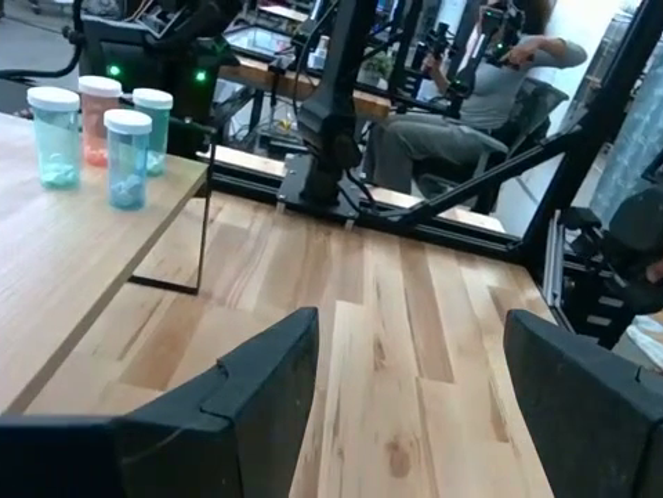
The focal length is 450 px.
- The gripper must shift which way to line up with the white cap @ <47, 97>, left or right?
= left
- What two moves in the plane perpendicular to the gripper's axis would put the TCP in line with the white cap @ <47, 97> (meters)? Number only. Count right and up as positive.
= -0.218, 0.052
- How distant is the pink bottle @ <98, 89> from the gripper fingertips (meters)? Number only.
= 0.322
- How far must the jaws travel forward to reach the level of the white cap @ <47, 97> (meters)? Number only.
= 0.195
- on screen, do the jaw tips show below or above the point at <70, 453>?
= above
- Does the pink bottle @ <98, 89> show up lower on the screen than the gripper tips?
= no
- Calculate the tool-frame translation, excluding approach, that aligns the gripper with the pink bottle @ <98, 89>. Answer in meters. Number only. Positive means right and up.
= -0.210, 0.057
